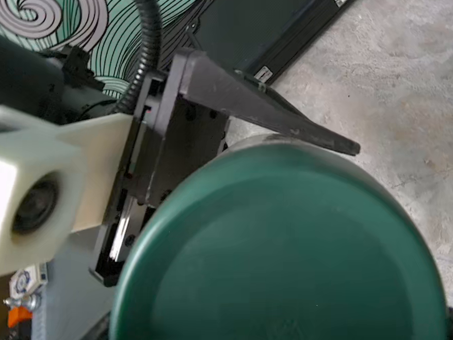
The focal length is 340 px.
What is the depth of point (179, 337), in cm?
8.2
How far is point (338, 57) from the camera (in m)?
0.507
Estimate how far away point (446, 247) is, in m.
0.351
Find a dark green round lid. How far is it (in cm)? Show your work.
Location: (281, 328)
Endpoints: (117, 292), (442, 292)
Size in pixels = 442 - 117 = 325 px
True size ≈ 7.7 cm
Distance = focal length × true size / size in pixels = 340 × 7.7 / 325 = 8.1 cm
